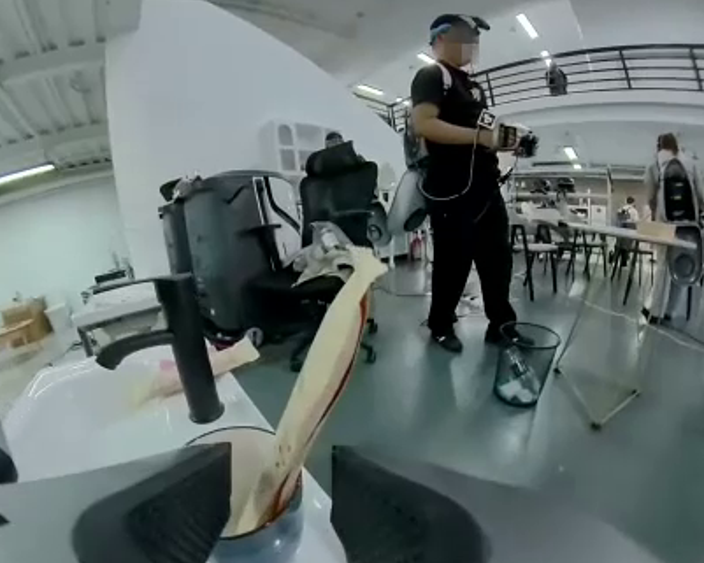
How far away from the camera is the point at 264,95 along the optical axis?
2.553 meters

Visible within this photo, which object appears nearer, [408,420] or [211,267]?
[408,420]

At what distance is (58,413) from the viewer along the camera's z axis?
220 millimetres

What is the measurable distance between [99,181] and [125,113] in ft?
11.379

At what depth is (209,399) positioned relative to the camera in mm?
257

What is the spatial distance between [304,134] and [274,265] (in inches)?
80.04

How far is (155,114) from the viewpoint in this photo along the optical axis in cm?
151.8

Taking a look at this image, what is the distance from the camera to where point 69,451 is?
0.163 metres

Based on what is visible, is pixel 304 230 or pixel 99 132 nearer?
pixel 304 230

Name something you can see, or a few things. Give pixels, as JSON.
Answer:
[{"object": "cup", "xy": [257, 537]}, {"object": "toothbrush", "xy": [322, 369]}]

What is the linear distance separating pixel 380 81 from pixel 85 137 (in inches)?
279.64

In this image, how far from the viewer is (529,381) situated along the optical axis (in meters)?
0.953

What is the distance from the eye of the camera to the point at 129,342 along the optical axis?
195mm

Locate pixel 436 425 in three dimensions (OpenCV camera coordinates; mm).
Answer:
(325, 506, 886)

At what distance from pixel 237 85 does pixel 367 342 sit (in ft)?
9.384

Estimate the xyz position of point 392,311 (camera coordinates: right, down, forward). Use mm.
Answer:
(315, 227, 2084)

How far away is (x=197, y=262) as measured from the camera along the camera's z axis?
58.59 inches

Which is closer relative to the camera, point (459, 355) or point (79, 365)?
point (79, 365)
